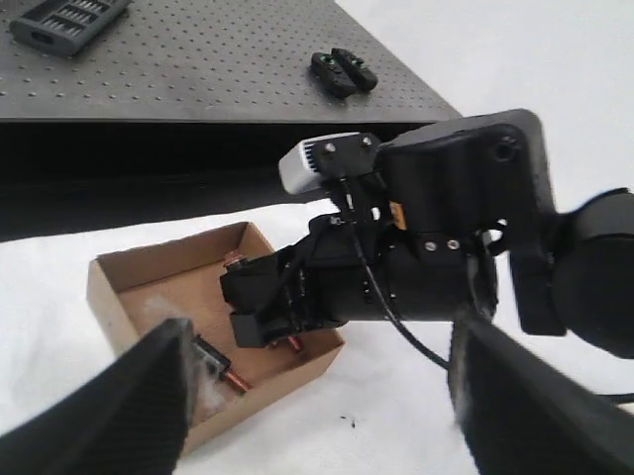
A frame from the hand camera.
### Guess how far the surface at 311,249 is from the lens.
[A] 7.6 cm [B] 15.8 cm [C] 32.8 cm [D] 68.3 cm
C

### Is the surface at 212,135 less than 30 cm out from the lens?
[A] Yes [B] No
B

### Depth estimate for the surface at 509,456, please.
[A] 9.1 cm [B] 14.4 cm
A

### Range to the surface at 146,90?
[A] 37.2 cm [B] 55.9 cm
B

